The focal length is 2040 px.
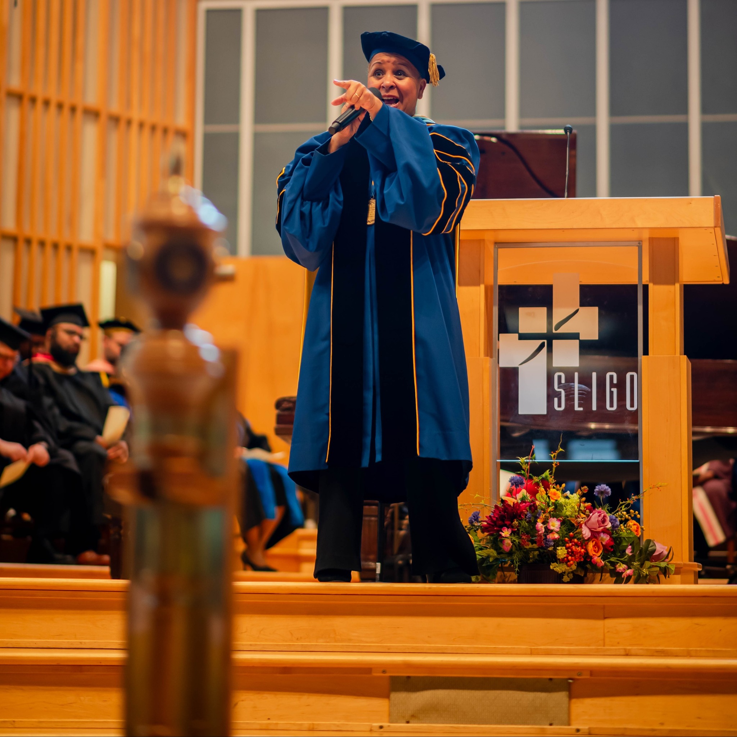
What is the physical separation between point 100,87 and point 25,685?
1544 cm

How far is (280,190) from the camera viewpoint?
587 centimetres

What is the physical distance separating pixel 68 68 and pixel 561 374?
13.1 meters

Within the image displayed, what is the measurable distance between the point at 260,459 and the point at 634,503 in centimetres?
535

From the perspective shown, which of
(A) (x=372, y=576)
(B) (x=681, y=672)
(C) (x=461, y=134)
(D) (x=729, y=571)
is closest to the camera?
(B) (x=681, y=672)

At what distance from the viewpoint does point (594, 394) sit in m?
6.45

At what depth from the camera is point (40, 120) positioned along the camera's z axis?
18.5 meters

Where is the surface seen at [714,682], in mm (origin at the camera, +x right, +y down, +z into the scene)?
(699, 636, 4121)

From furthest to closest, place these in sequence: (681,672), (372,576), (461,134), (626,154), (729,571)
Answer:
(626,154) → (729,571) → (372,576) → (461,134) → (681,672)

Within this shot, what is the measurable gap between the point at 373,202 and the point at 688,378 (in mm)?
1346

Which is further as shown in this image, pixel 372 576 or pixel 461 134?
pixel 372 576

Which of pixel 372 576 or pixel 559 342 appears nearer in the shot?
pixel 559 342

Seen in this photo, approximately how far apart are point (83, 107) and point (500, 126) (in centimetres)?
390

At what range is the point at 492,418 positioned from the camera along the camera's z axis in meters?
6.51

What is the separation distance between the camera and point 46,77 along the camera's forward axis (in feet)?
61.4

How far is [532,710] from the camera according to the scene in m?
4.03

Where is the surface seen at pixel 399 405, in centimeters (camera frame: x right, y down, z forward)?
(8, 10, 549)

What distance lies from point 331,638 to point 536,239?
7.38 feet

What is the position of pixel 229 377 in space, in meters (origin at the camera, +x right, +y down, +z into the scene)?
(-0.12, 0.01, 1.79)

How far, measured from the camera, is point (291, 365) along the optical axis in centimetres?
1870

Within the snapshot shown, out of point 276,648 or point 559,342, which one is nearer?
point 276,648

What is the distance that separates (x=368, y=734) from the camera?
387 cm

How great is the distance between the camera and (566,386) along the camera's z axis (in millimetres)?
6480
